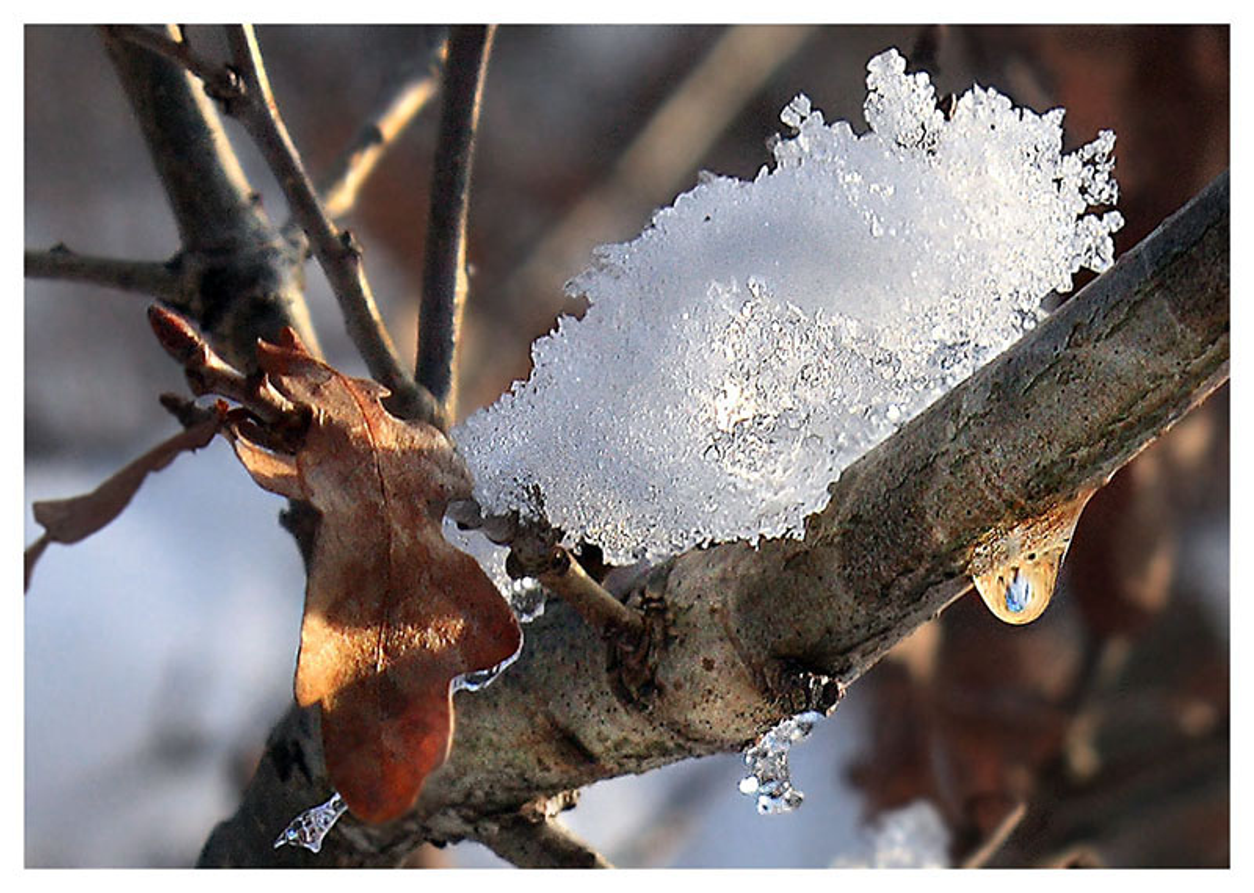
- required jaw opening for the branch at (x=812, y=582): 1.2 cm
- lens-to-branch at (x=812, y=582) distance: 15.4 cm
